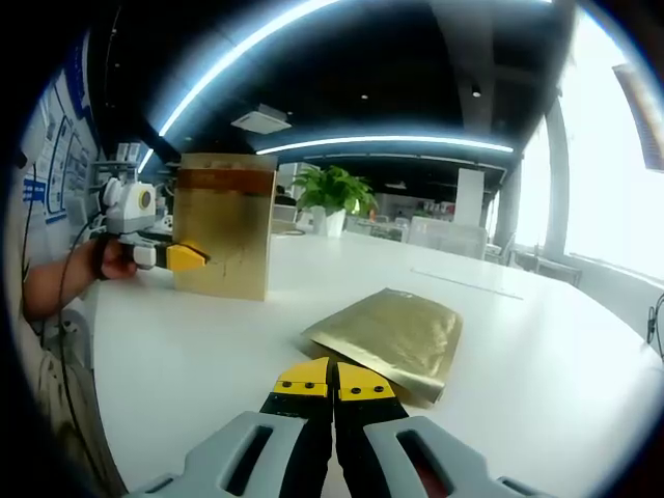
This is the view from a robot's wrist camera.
Could you estimate how far point (372, 298) is from the camera?

25.8 centimeters

Judge whether the gold mask box at (225, 226) lies more than 13 centimeters away from the camera. Write 1 for yes and 0 for no.

1

distance camera point (212, 132)

378.1 centimeters

